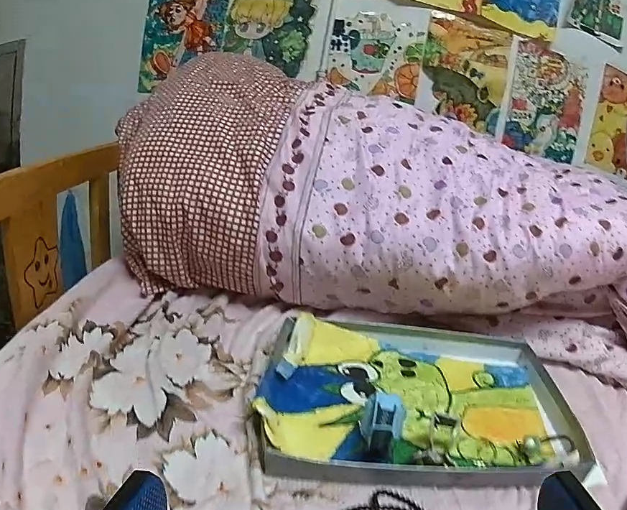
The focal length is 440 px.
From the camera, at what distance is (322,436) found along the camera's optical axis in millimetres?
420

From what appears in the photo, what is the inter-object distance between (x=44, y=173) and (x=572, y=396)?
80.2 centimetres

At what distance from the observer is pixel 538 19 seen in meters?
1.096

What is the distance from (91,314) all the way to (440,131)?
0.600m

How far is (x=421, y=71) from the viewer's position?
3.876 feet

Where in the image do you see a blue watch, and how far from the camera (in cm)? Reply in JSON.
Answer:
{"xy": [383, 424], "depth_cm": 37.3}

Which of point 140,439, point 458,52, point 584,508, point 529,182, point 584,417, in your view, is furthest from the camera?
point 458,52

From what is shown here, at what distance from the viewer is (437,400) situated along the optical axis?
491 millimetres

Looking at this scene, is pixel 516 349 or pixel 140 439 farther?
pixel 516 349

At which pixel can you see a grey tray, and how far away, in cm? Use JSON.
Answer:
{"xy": [557, 401], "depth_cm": 46.5}

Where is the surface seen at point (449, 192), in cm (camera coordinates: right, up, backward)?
(18.7, 9.2, -59.5)

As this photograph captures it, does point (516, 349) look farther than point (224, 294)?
No

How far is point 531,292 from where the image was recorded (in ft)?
1.823

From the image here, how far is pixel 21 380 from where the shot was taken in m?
0.387

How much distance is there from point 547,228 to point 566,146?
2.934 feet

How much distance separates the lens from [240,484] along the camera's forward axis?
1.137 ft

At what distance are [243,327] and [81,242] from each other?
1.025 meters

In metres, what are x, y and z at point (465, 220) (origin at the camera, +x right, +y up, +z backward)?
(0.202, 0.051, -0.571)

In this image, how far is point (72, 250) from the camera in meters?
1.341
